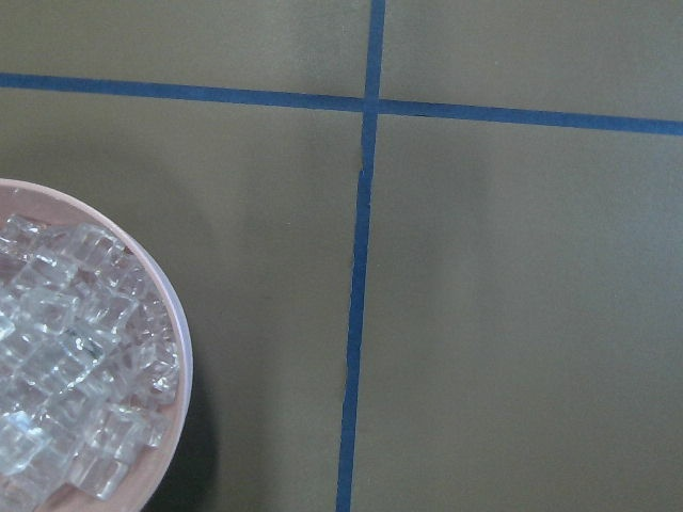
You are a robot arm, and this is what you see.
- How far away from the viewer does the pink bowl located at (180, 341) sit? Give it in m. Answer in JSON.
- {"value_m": 0.251}
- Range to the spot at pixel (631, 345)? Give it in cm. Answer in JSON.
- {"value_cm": 34.9}
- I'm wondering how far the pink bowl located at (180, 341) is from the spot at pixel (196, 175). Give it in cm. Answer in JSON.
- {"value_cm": 13.8}
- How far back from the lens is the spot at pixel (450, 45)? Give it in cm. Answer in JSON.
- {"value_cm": 35.0}
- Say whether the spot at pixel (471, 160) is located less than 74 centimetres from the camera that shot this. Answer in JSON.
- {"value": true}
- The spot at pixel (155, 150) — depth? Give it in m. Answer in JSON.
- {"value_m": 0.344}
